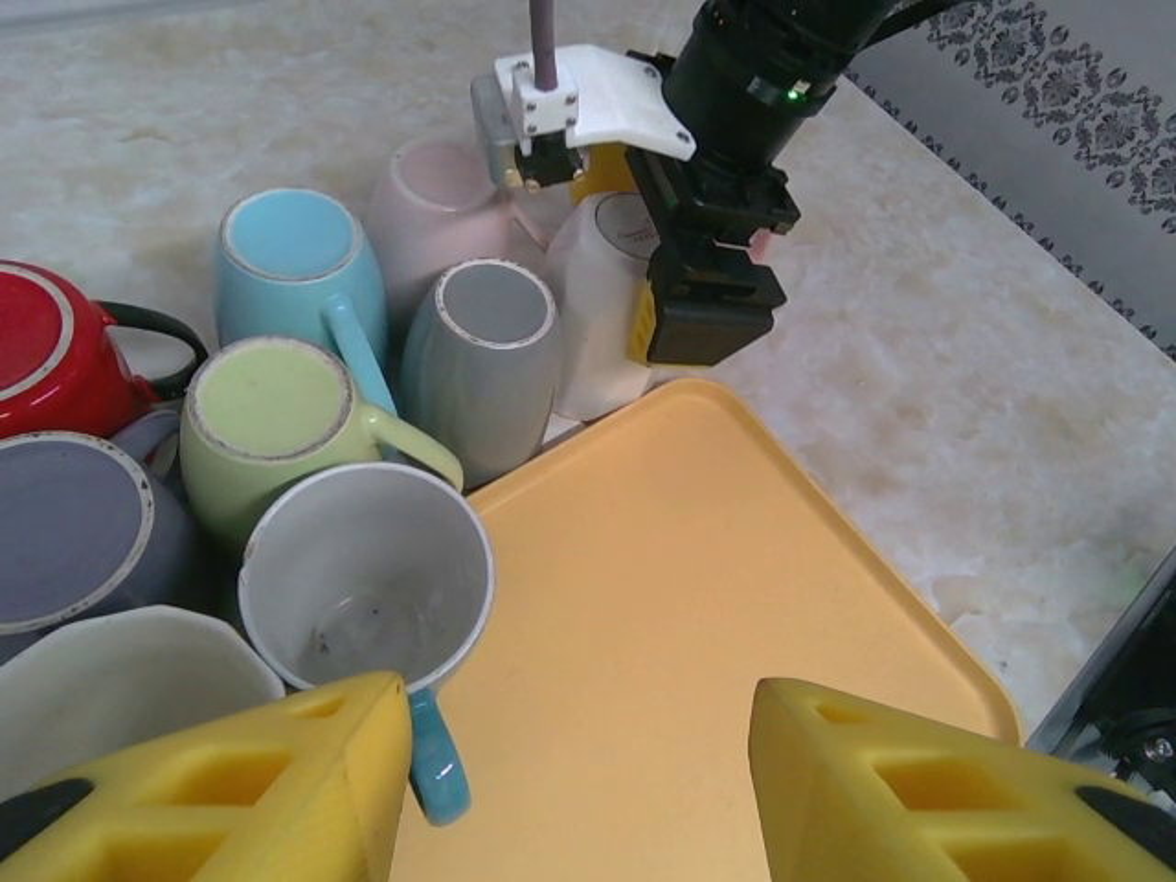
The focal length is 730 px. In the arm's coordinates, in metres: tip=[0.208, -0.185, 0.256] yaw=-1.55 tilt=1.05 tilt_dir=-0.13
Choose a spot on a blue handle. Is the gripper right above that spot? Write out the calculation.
Blue handle: pixel (438, 763)
Going straight down, the gripper lands at: (430, 847)
Gap right in the picture ≈ -0.006 m
Gap up in the picture ≈ 0.018 m
Picture right, in the arm's axes = (cos(yaw), sin(yaw)) = (cos(-1.55), sin(-1.55)) = (0.021, -1.000)
Picture up, in the arm's axes = (-sin(yaw), cos(yaw)) = (1.000, 0.021)
Move = gap right × picture right + gap up × picture up = -0.006 × (0.021, -1.000) + 0.018 × (1.000, 0.021) = (0.018, 0.006) m
New position = tip + move = (0.208, -0.185) + (0.018, 0.006) = (0.226, -0.179) m
Length of the move = √(0.018² + 0.006²) = 0.019 m
Lined up (within 0.02 m)? 0.019 < 0.02, so yes
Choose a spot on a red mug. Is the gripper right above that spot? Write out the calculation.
Red mug: pixel (46, 359)
Going straight down, the gripper lands at: (430, 847)
Gap right in the picture ≈ -0.168 m
Gap up in the picture ≈ 0.152 m
Picture right, in the arm's axes = (cos(yaw), sin(yaw)) = (cos(-1.55), sin(-1.55)) = (0.021, -1.000)
Picture up, in the arm's axes = (-sin(yaw), cos(yaw)) = (1.000, 0.021)
Move = gap right × picture right + gap up × picture up = -0.168 × (0.021, -1.000) + 0.152 × (1.000, 0.021) = (0.148, 0.171) m
New position = tip + move = (0.208, -0.185) + (0.148, 0.171) = (0.356, -0.014) m
Length of the move = √(0.148² + 0.171²) = 0.226 m
Lined up (within 0.02 m)? 0.226 ≥ 0.02, so no
